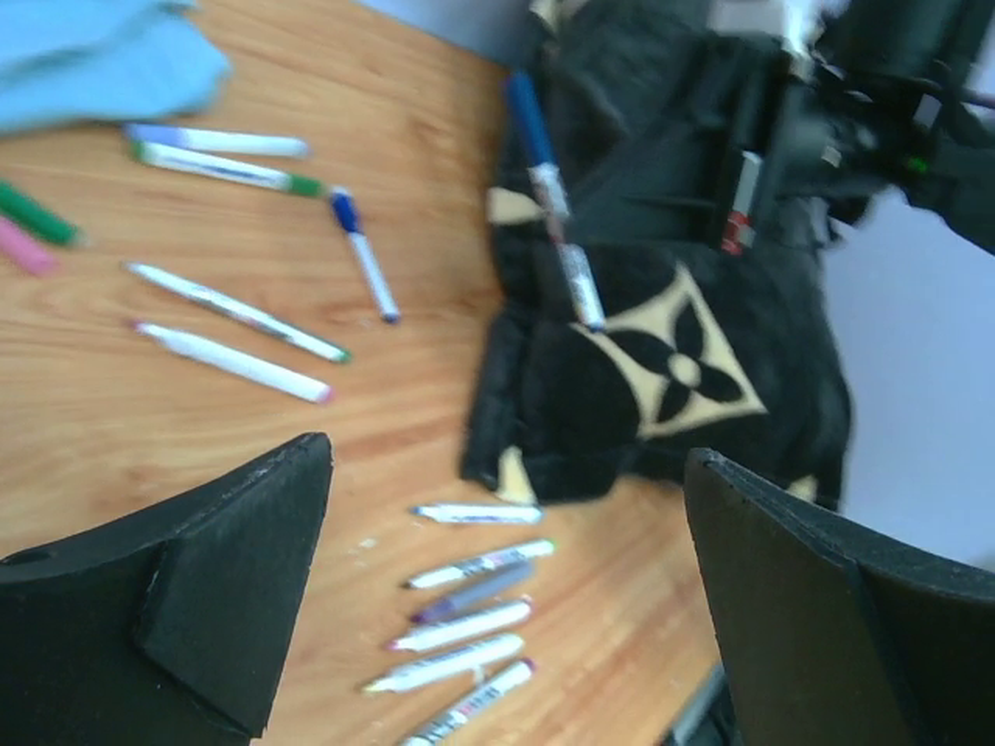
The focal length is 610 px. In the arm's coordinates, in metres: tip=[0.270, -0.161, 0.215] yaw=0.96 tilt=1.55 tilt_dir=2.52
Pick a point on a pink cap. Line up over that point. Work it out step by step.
Pink cap: at (25, 252)
Going straight down, the gripper lands at: (211, 628)
Offset right in the picture: about -0.138 m
Offset up in the picture: about 0.138 m
Picture right, in the arm's axes = (cos(yaw), sin(yaw)) = (cos(0.96), sin(0.96)) = (0.574, 0.819)
Picture up, in the arm's axes = (-sin(yaw), cos(yaw)) = (-0.819, 0.574)
Move = offset right * picture right + offset up * picture up = -0.138 * (0.574, 0.819) + 0.138 * (-0.819, 0.574) = (-0.192, -0.034) m
New position = tip + move = (0.270, -0.161) + (-0.192, -0.034) = (0.078, -0.195) m
Length of the move = sqrt((-0.192)^2 + (-0.034)^2) = 0.195 m
Lined up already (within 0.02 m)? 0.195 >= 0.02, so no
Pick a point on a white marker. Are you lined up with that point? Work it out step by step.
White marker: at (423, 672)
Going straight down, the gripper lands at: (211, 628)
Offset right in the picture: about 0.114 m
Offset up in the picture: about 0.001 m
Picture right, in the arm's axes = (cos(yaw), sin(yaw)) = (cos(0.96), sin(0.96)) = (0.574, 0.819)
Picture up, in the arm's axes = (-sin(yaw), cos(yaw)) = (-0.819, 0.574)
Move = offset right * picture right + offset up * picture up = 0.114 * (0.574, 0.819) + 0.001 * (-0.819, 0.574) = (0.065, 0.094) m
New position = tip + move = (0.270, -0.161) + (0.065, 0.094) = (0.335, -0.067) m
Length of the move = sqrt(0.065^2 + 0.094^2) = 0.114 m
Lined up (within 0.02 m)? 0.114 >= 0.02, so no
